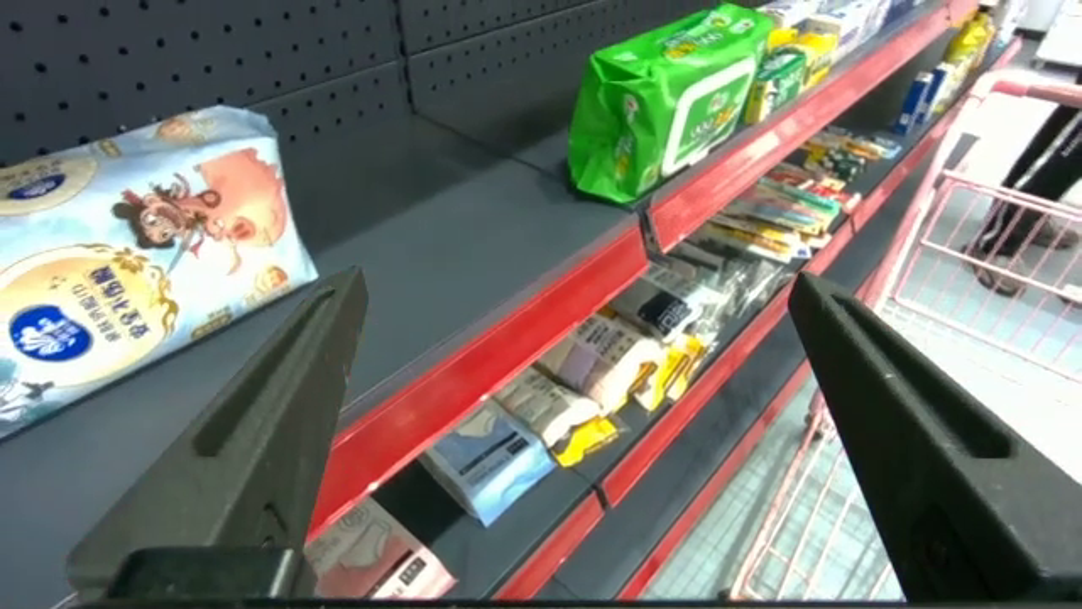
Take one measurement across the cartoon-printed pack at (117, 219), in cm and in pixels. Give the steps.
Actual size ≈ 12.1 cm
Opposite edges: (94, 143), (158, 355)
Size in the image = √((158 − 94)² + (355 − 143)²) = 221 px
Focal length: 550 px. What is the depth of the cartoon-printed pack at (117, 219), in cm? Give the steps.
Distance = focal length × actual size ÷ size in the image = 550 × 12.1 ÷ 221 = 30.1 cm
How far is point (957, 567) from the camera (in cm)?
8.0
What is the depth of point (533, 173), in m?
0.483
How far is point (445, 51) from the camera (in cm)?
59.8
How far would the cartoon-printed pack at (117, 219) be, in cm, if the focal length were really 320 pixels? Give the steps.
Distance = focal length × actual size ÷ size in the image = 320 × 12.1 ÷ 221 = 17.5 cm
